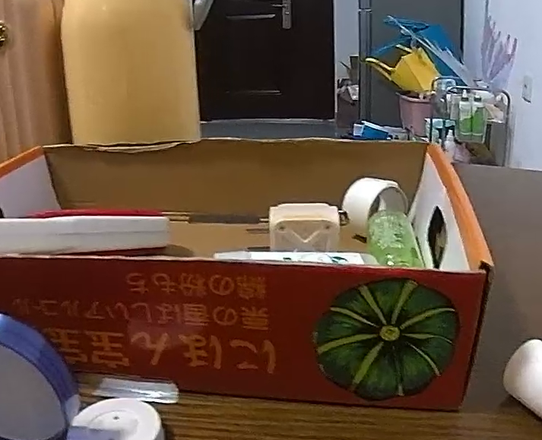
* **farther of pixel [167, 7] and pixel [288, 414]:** Pixel [167, 7]
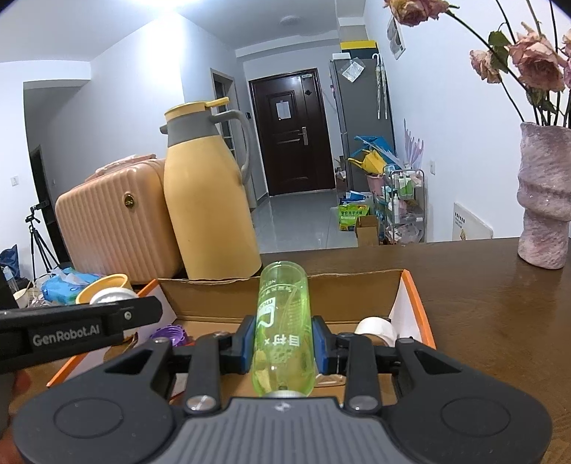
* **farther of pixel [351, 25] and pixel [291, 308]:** Pixel [351, 25]
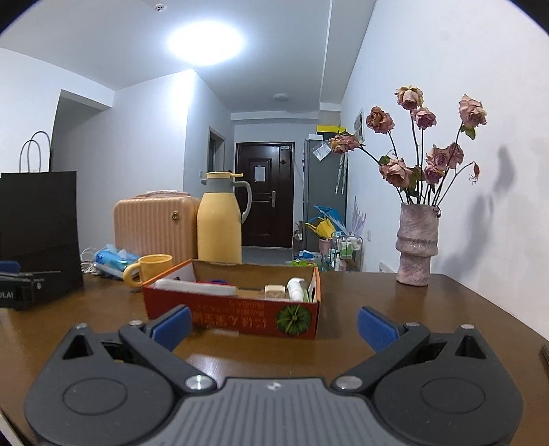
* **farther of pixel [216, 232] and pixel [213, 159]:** Pixel [213, 159]
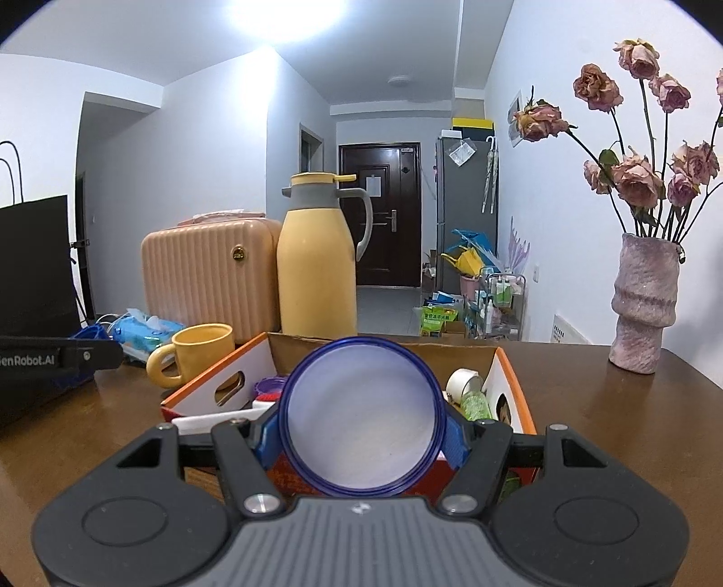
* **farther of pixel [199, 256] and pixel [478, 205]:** Pixel [478, 205]
